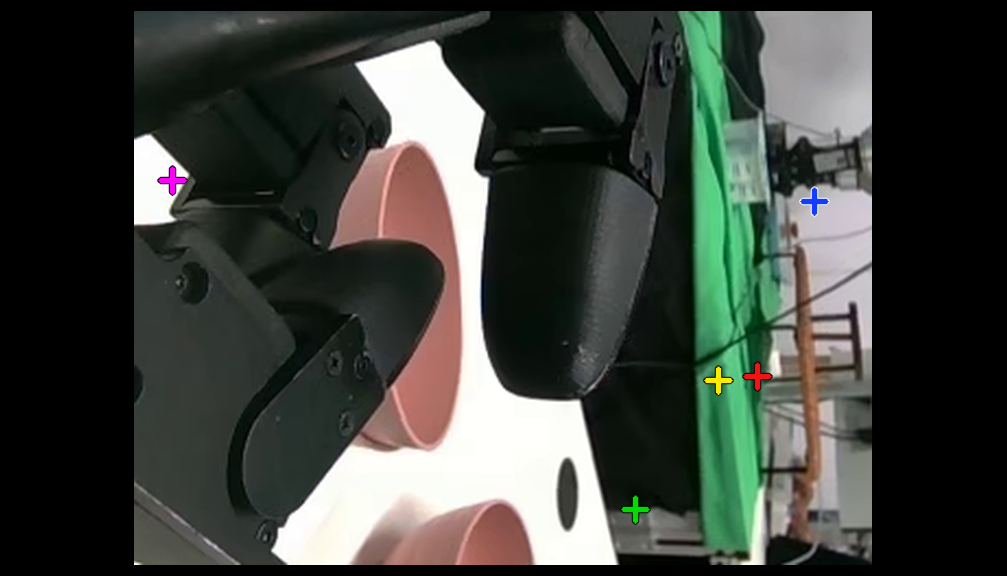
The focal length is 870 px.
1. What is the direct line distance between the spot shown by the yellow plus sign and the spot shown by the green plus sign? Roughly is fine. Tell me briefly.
That's roughly 27 cm.
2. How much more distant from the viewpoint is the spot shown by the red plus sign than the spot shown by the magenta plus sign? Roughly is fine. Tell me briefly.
Around 111 cm, I think.
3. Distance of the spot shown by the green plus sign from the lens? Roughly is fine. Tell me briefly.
It's 130 cm away.
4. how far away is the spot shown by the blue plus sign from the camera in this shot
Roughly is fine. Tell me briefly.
Its depth is about 233 cm.
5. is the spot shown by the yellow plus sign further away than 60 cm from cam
yes
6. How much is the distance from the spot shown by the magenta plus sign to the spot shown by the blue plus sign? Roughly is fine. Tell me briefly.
225 cm or so.
